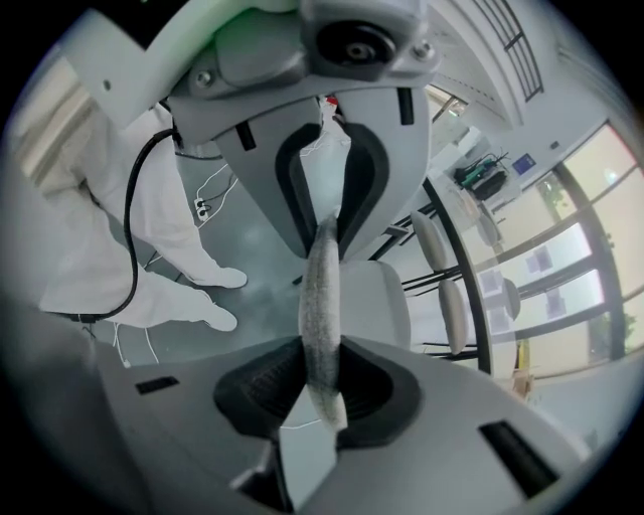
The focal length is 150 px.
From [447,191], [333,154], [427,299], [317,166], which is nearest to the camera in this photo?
[447,191]

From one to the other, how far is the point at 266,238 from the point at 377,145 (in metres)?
0.971

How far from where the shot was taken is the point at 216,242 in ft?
2.761

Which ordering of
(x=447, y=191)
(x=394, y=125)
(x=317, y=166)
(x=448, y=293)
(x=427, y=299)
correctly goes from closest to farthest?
1. (x=394, y=125)
2. (x=447, y=191)
3. (x=448, y=293)
4. (x=427, y=299)
5. (x=317, y=166)

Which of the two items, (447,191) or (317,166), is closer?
(447,191)

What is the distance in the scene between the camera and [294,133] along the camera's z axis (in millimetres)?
105

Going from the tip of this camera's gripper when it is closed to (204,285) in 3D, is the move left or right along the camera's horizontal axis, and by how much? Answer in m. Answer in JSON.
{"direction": "left", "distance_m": 0.603}

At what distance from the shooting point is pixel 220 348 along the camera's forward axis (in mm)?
629

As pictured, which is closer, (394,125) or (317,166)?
(394,125)

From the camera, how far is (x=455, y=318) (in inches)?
26.29

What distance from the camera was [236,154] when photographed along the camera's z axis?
10.5 cm

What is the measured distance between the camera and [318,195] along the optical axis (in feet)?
4.614

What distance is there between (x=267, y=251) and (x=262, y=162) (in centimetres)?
89.6

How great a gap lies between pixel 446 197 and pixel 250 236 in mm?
1096

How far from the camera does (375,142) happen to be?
0.108 m

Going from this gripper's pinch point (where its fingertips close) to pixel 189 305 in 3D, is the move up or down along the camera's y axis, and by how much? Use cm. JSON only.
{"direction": "down", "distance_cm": 14.9}

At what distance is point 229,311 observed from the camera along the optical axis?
0.725 metres

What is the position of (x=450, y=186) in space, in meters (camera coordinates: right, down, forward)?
(0.716, -0.411, 0.663)

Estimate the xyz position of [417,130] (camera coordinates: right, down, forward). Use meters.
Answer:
(0.088, -0.122, 0.104)

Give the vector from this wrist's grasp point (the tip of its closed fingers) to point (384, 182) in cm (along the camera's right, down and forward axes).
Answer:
(5.8, -11.7, 0.8)

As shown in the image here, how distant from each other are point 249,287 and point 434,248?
1159 millimetres

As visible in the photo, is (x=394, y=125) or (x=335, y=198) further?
(x=335, y=198)

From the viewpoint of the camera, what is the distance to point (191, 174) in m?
0.955

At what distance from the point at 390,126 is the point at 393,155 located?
0.098ft

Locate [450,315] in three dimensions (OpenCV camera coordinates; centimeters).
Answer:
(71.2, 31.7, 67.9)

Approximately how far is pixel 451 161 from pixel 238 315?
442.0 cm

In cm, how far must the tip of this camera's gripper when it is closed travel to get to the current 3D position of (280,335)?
80.3
